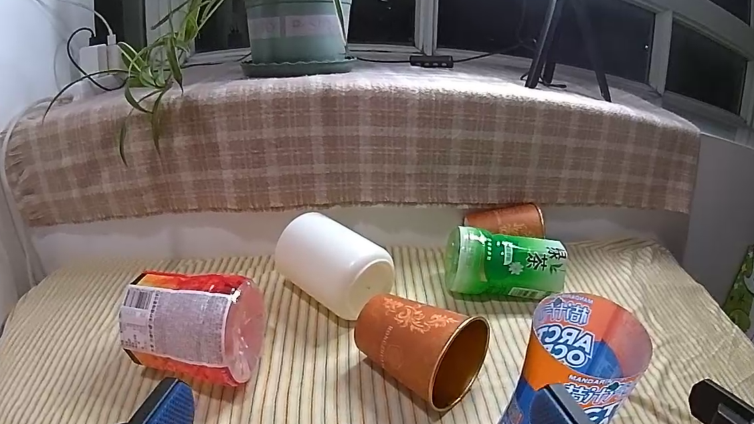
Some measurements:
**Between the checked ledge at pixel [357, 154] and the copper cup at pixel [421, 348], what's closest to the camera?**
The copper cup.

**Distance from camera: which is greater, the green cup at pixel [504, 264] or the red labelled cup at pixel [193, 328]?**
The green cup.

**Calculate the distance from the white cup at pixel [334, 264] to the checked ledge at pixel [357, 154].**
13.4 centimetres.

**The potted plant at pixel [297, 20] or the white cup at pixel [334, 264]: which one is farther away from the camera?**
The potted plant.

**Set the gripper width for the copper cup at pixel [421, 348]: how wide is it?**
6.3 centimetres.

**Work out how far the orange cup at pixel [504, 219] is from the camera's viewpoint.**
42.8 centimetres.

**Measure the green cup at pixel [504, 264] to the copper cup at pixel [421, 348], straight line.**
15.4 centimetres.

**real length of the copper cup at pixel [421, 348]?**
10.1 centimetres.

